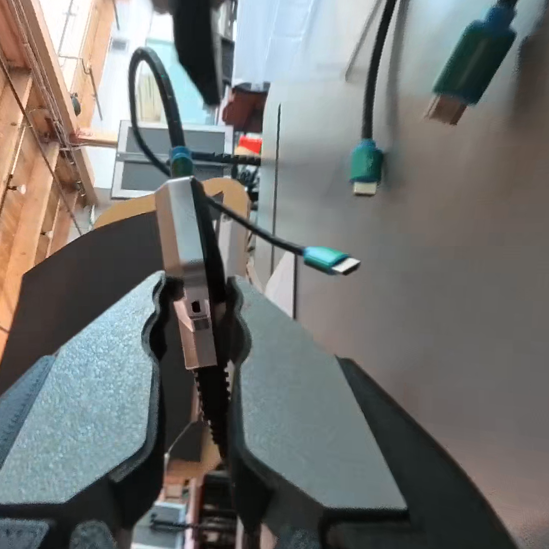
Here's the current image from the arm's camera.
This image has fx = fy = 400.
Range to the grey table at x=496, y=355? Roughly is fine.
Around 7 in.
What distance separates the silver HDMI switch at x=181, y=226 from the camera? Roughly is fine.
Around 5 in.
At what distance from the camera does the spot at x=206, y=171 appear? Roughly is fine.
Around 41 in.
